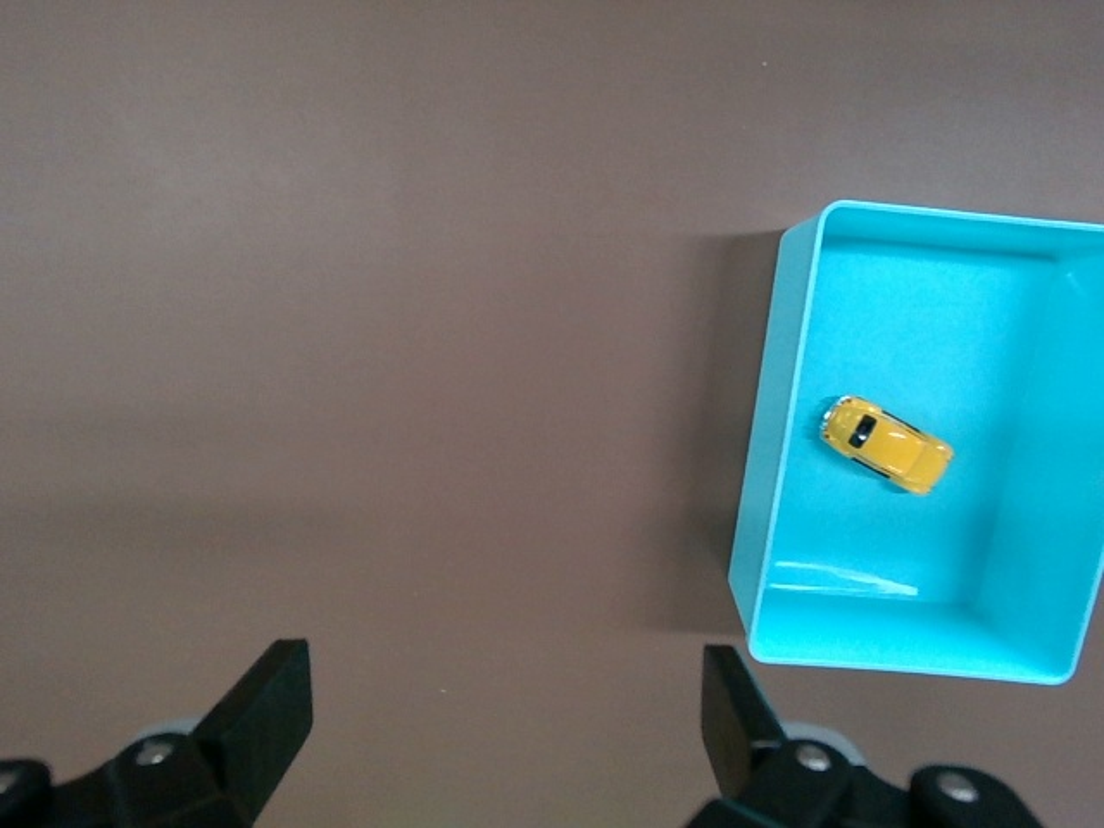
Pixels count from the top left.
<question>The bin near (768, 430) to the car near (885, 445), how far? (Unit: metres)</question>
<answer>0.100 metres</answer>
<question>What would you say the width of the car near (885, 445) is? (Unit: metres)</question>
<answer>0.042 metres</answer>
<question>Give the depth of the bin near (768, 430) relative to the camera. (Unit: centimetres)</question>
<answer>49.3 centimetres</answer>
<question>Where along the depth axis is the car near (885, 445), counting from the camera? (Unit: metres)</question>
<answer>0.512 metres</answer>
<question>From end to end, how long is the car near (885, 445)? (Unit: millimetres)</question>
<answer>102 millimetres</answer>
